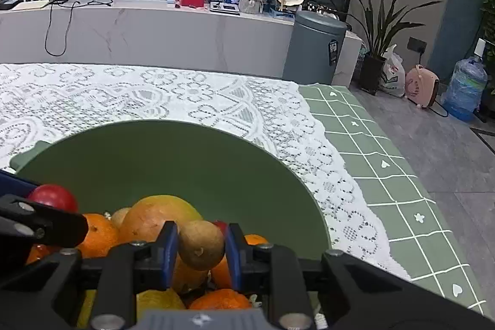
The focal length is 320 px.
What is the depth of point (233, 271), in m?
0.11
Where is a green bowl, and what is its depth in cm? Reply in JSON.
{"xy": [111, 166], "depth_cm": 24.3}
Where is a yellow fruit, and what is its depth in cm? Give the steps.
Pixel: (144, 220)
Opposite edges: (119, 233), (187, 202)
Apparent size = sqrt((187 - 119)^2 + (233 - 202)^2) = 75 px
Actual size: about 5.0 cm
Depth = focal length * actual size / apparent size = 320 * 5.0 / 75 = 21.3 cm
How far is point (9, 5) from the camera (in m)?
1.39
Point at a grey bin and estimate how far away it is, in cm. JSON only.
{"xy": [317, 37], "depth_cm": 126.2}
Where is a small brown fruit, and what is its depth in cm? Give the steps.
Pixel: (201, 240)
Opposite edges: (201, 220), (201, 270)
Apparent size = 270 - 220 = 50 px
Actual size: about 2.3 cm
Depth = focal length * actual size / apparent size = 320 * 2.3 / 50 = 14.7 cm
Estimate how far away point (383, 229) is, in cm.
28.2
